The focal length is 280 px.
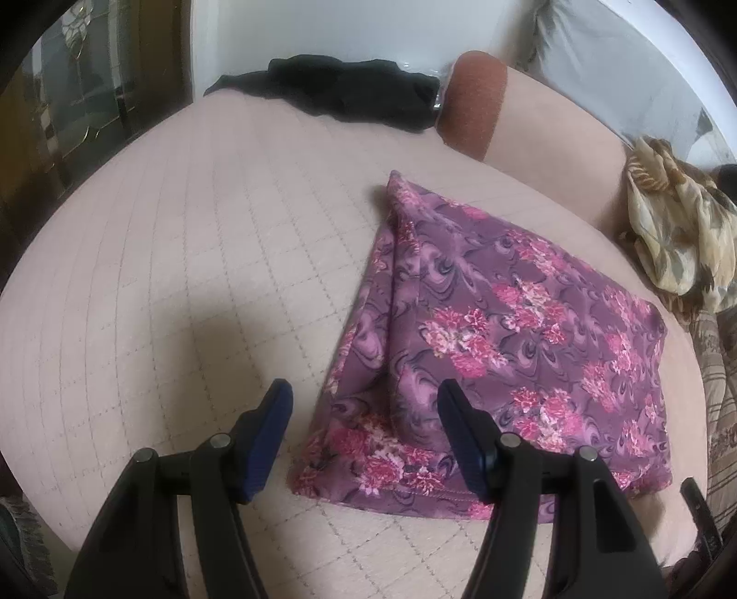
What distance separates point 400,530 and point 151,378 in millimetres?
203

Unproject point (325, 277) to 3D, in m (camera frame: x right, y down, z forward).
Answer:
(-0.034, -0.026, 0.236)

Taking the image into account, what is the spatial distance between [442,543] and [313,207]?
1.045 feet

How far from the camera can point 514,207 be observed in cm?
37.9

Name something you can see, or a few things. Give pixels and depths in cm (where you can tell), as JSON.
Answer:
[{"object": "pink quilted bed cover", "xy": [184, 277], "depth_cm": 20.9}, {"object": "black garment", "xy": [350, 97], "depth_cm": 42.6}, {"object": "orange-ended bolster", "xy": [475, 102], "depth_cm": 45.2}, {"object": "glass door", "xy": [78, 92]}]

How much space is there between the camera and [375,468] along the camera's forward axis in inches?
5.87

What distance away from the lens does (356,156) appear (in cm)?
35.1

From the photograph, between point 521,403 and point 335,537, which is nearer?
point 335,537

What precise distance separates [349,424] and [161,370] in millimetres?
144

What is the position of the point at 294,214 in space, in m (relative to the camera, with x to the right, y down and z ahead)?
(-0.072, -0.094, 0.270)

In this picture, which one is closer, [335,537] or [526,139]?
[335,537]

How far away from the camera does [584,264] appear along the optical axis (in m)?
0.297

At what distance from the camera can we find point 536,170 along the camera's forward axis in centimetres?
48.9

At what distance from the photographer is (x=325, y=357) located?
19.9 cm

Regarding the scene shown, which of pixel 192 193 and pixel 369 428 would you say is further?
pixel 192 193

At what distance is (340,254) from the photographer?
9.91 inches

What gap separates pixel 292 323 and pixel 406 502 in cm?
14.7

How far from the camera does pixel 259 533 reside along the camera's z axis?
4.79 inches
